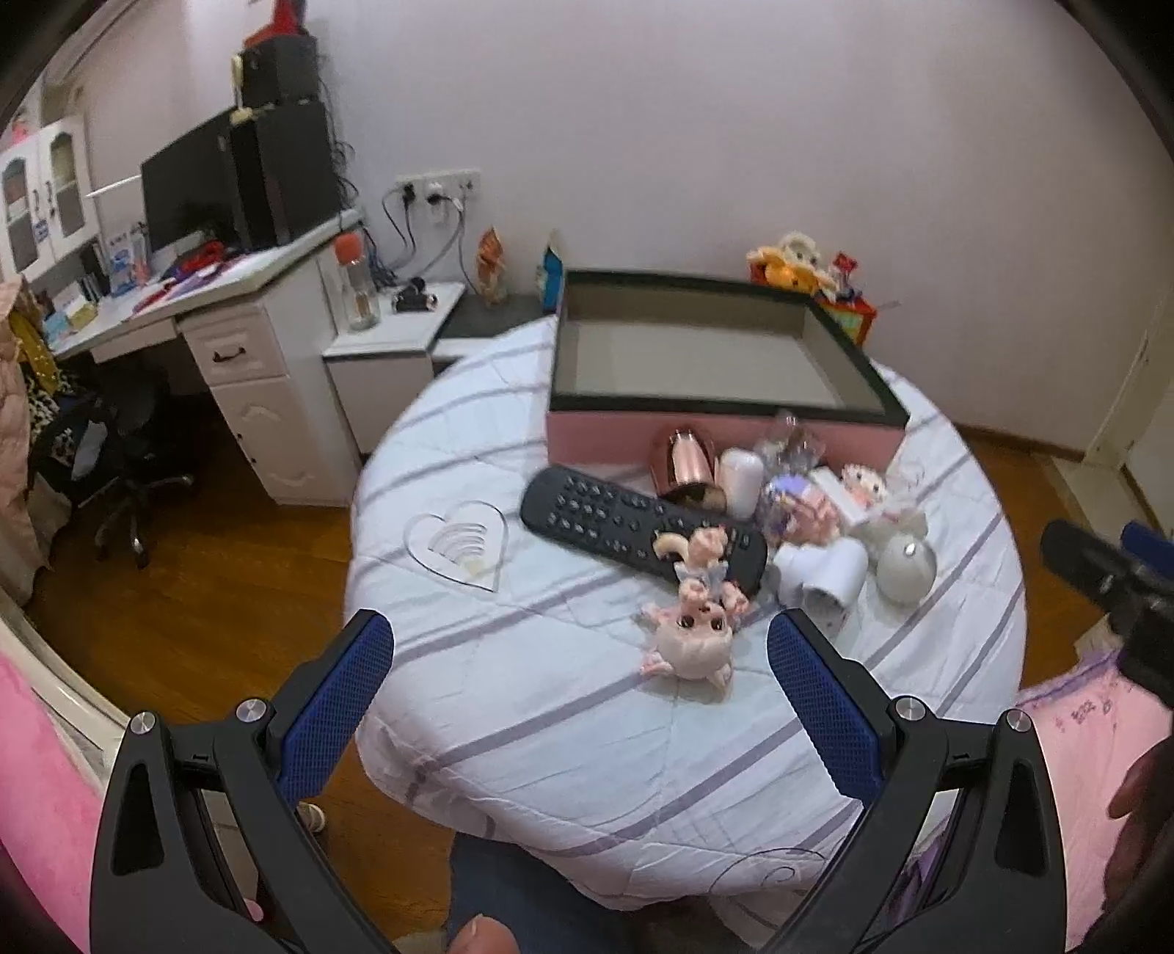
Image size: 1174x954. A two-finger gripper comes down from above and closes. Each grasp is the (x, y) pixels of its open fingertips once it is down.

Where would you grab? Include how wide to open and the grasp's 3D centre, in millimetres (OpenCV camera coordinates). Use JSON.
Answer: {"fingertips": [[626, 626], [763, 644]], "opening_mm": 73, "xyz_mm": [61, 78, 215]}

